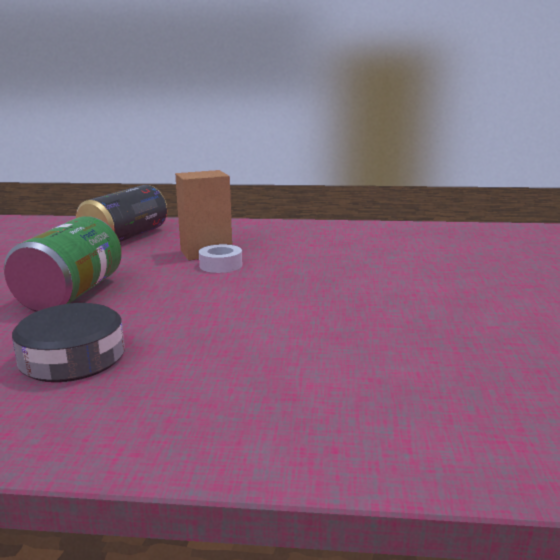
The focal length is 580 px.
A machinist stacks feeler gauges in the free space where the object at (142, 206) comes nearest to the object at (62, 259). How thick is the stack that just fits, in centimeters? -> ~9.4 centimetres
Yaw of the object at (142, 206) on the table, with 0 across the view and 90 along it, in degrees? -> ~63 deg
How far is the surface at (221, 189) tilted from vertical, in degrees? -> ~0 deg
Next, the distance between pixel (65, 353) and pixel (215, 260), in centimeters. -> ~26.8 centimetres
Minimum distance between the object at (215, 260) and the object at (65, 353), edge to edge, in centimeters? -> ~19.1 centimetres
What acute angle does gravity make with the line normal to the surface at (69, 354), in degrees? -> ~90 deg
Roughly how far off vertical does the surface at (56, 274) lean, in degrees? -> ~0 deg
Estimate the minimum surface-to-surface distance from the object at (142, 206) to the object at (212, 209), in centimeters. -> ~7.6 centimetres
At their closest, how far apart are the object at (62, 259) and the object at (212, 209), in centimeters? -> ~9.2 centimetres
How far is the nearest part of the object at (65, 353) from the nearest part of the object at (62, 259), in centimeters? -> ~4.9 centimetres
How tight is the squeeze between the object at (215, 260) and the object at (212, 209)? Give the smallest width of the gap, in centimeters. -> ~0.8 centimetres
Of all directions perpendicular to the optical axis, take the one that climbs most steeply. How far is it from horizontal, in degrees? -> ~70 deg
